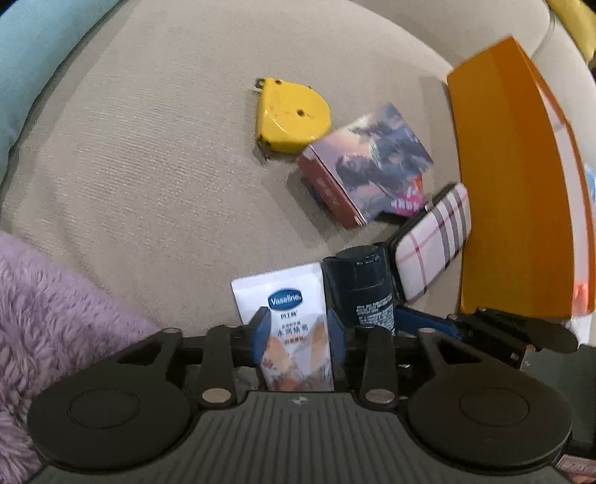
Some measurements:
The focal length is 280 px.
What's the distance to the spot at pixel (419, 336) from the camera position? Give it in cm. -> Depth: 8.9 centimeters.
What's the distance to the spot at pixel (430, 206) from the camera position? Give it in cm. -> Depth: 18.4 centimeters.
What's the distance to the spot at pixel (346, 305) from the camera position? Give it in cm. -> Depth: 16.2 centimeters.
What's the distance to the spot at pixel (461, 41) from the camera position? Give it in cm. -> Depth: 31.2 centimeters.
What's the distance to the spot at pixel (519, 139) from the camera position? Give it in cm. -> Depth: 17.4 centimeters.
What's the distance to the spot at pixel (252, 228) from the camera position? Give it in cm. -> Depth: 16.7 centimeters.
